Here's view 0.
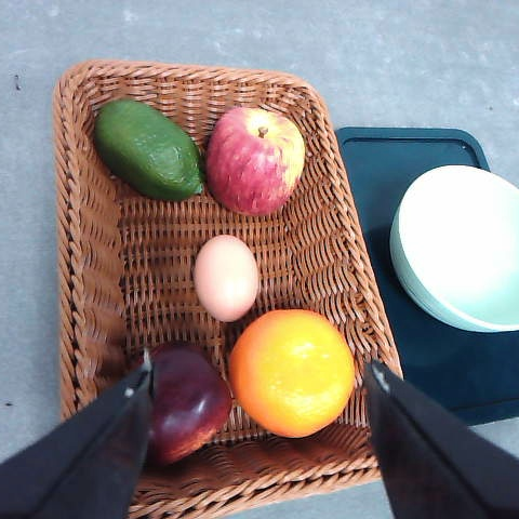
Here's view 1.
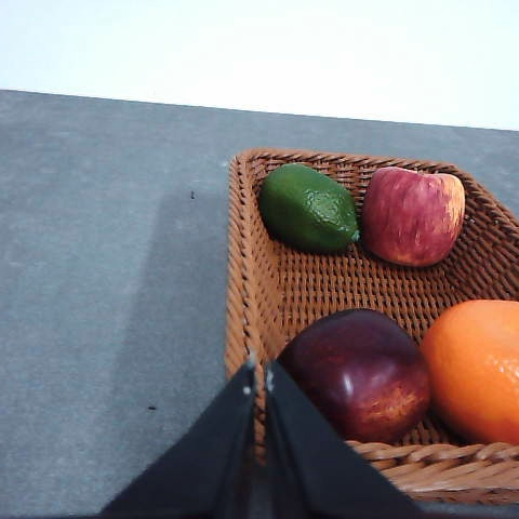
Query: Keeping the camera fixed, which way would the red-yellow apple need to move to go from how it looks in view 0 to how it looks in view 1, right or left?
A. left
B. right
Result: B
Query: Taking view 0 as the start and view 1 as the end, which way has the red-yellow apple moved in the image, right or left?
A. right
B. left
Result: A
